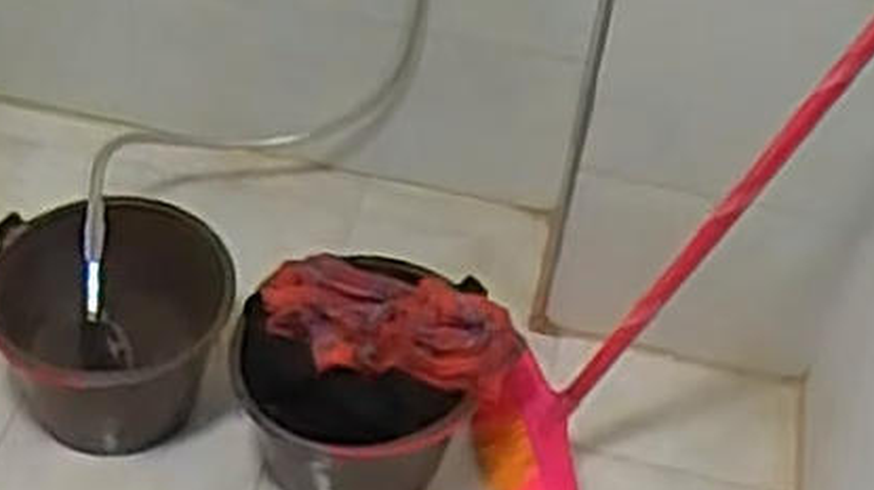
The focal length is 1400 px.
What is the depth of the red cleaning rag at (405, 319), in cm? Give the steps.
Opposite edges: (257, 296), (522, 344)
Actual span ~ 28.4 cm
Span in the image = sqrt((522 - 257)**2 + (344 - 296)**2) = 269 px
Depth = focal length * actual span / span in the image = 1400 * 28.4 / 269 = 147.8 cm
